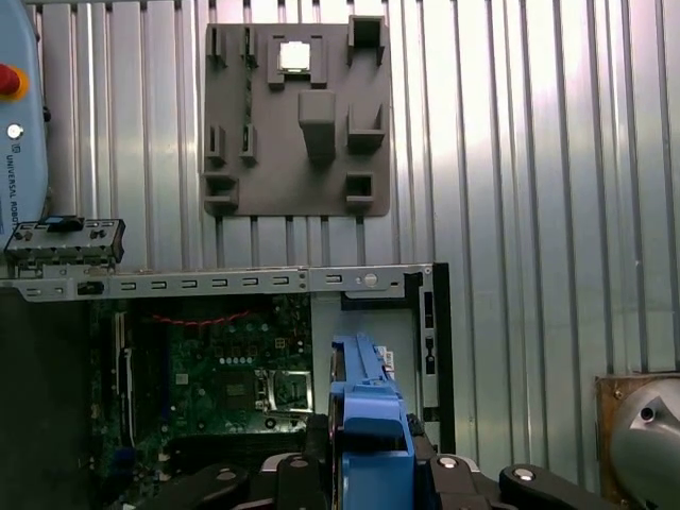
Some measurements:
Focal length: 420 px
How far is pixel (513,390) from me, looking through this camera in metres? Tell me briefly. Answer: About 0.472 metres.
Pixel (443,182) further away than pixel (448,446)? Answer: yes
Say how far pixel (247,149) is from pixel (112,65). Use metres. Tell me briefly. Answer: Best guess: 0.194 metres.
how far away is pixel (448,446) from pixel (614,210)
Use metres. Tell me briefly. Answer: About 0.350 metres.
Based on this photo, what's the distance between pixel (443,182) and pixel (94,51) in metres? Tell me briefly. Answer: Around 0.427 metres, point to point.
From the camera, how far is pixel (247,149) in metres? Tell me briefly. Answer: Approximately 0.450 metres.
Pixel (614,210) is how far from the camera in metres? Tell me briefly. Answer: Approximately 0.476 metres.
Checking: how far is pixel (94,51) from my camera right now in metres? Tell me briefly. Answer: It's roughly 0.476 metres from the lens.
